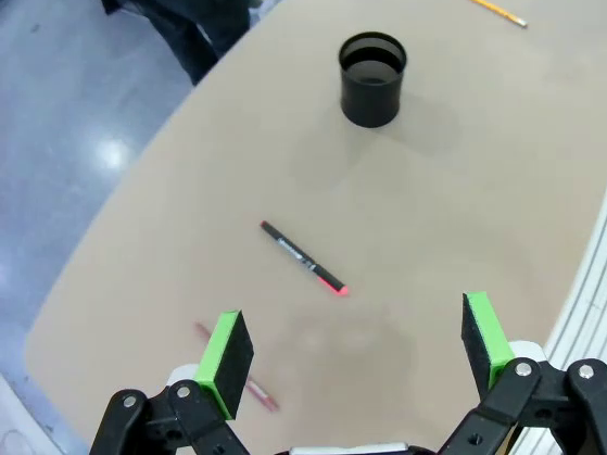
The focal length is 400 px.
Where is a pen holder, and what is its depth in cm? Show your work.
Pixel: (372, 59)
Edge pixels: (342, 79), (402, 79)
Size in pixels = 402 − 342 = 60 px
Physical size ≈ 7.1 cm
Depth = focal length × physical size / size in pixels = 400 × 7.1 / 60 = 47.3 cm
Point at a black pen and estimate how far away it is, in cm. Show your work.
Pixel: (278, 237)
Edge pixels: (262, 221), (346, 294)
Size in pixels = √((346 − 262)² + (294 − 221)²) = 111 px
Physical size ≈ 13.7 cm
Depth = focal length × physical size / size in pixels = 400 × 13.7 / 111 = 49.4 cm
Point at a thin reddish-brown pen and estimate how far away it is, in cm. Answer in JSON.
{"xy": [256, 390], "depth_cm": 41.6}
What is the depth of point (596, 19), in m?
0.610
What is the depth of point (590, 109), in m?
0.539
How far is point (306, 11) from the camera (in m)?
0.601
